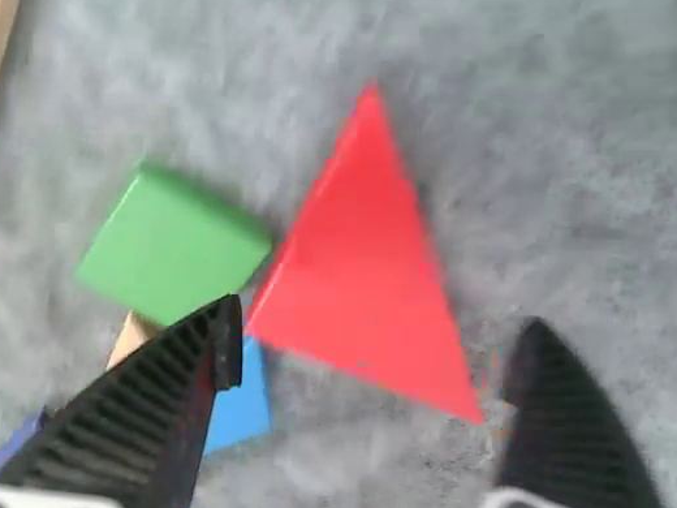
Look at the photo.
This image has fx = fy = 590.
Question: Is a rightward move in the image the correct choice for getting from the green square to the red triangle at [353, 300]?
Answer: yes

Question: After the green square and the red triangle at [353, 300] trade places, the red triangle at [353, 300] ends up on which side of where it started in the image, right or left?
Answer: left

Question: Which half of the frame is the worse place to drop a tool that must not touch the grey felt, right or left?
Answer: left

